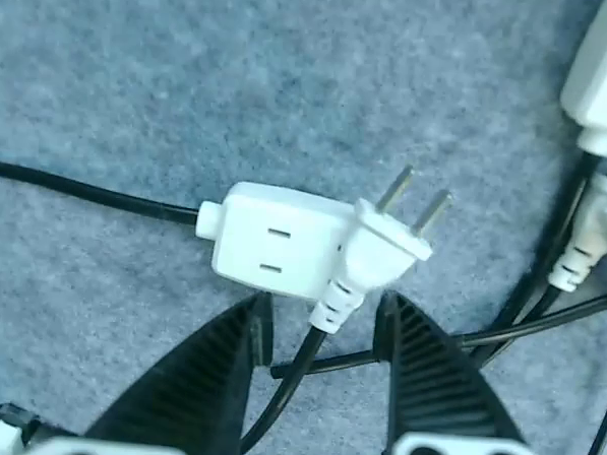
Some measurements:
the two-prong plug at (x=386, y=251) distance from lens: 12.6 centimeters
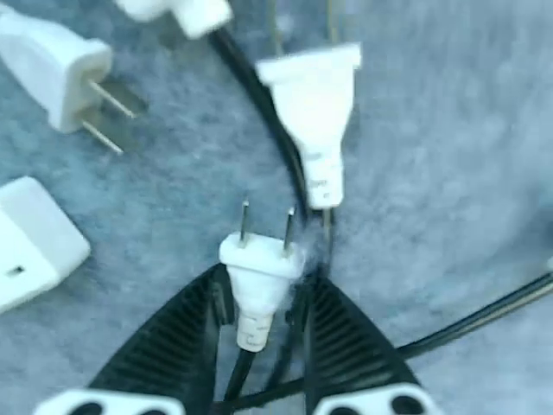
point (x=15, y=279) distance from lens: 10.8 centimeters
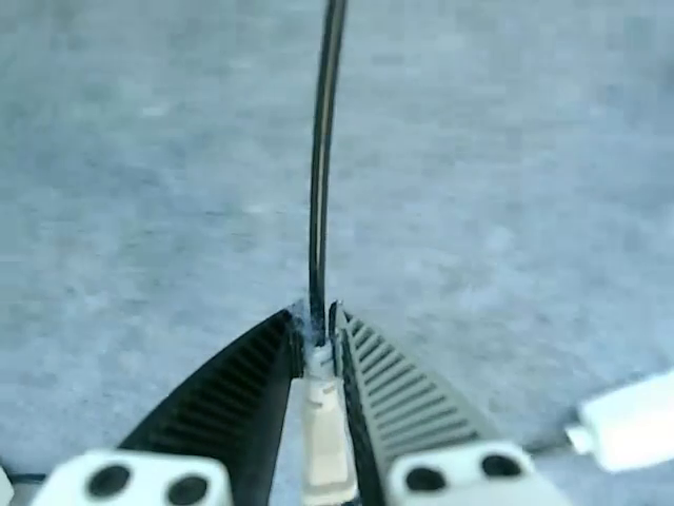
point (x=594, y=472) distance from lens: 23.8 centimeters
